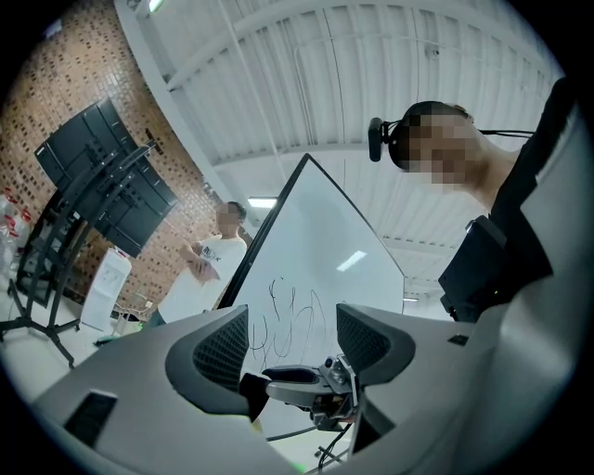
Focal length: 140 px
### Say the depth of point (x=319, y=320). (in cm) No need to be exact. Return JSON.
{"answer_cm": 34}

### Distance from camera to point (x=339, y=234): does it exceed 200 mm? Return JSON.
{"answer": true}

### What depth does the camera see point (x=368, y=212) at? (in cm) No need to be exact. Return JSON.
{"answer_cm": 215}

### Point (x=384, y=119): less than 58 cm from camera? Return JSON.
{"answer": false}

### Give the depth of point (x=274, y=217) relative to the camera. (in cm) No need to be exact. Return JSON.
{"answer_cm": 33}

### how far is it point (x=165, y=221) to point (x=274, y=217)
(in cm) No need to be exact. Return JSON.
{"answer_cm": 214}

